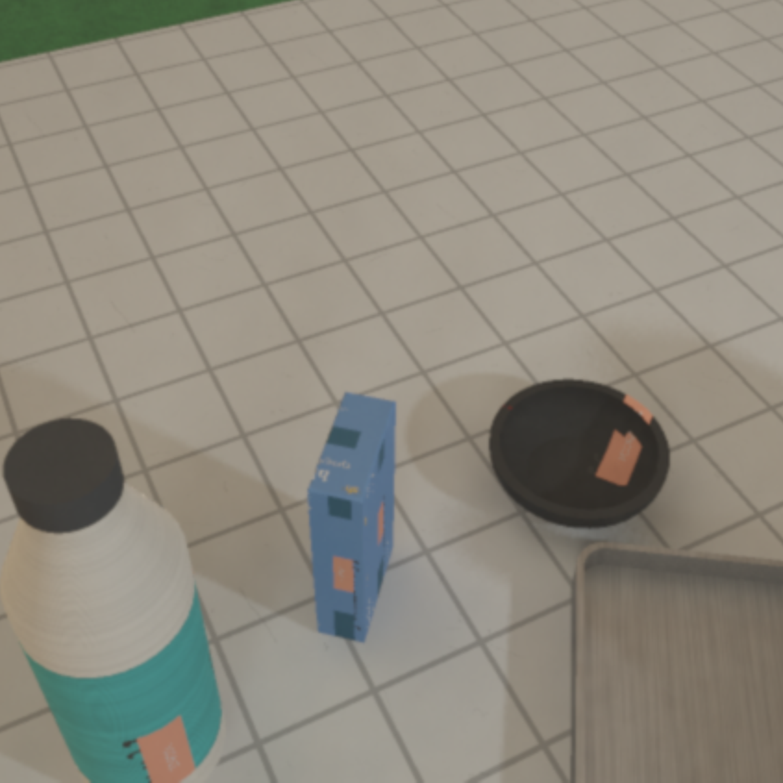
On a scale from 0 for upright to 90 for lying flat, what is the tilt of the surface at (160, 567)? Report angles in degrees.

24 degrees

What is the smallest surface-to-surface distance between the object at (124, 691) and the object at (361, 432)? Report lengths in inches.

1.9 inches

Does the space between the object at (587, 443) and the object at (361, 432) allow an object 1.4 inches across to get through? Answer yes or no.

yes

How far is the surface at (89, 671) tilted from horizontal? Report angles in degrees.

90 degrees

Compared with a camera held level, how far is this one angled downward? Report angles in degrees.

47 degrees

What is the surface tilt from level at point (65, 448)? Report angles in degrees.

0 degrees

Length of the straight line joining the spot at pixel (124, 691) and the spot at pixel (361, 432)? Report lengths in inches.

4.7 inches

